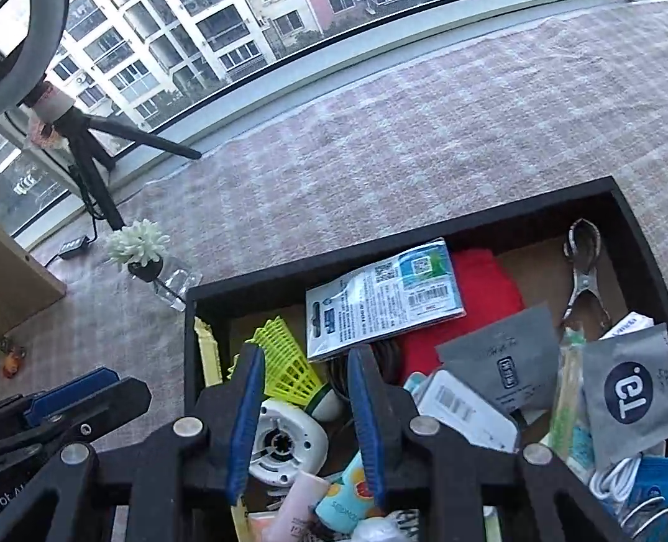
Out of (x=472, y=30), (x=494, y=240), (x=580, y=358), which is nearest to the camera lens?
(x=580, y=358)

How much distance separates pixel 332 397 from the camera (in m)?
0.25

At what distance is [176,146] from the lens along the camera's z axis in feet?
1.33

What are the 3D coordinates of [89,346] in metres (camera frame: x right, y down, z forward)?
(-0.276, 0.090, 0.366)

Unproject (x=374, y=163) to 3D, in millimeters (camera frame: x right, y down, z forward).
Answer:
(39, -102, 353)

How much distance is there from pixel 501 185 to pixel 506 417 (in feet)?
0.65

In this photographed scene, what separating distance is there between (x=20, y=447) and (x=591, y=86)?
532 mm

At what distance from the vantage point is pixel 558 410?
167mm

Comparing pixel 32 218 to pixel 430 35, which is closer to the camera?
pixel 430 35

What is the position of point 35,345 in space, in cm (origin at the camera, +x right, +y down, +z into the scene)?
(-40.3, 10.8, 39.7)

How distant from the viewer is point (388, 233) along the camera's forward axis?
1.044 feet

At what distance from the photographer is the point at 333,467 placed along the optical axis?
235 millimetres

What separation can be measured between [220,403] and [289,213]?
0.921ft

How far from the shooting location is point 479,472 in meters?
0.07

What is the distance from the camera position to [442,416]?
6.95 inches

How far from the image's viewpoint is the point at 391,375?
0.23 meters

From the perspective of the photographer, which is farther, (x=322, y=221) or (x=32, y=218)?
(x=32, y=218)

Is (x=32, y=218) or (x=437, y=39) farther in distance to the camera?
(x=32, y=218)

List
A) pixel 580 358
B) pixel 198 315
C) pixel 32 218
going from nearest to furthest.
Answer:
1. pixel 580 358
2. pixel 198 315
3. pixel 32 218

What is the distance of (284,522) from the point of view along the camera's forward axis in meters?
0.18

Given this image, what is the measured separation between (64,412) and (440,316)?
0.20 m

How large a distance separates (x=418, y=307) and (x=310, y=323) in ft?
0.27

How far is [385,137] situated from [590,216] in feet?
0.69
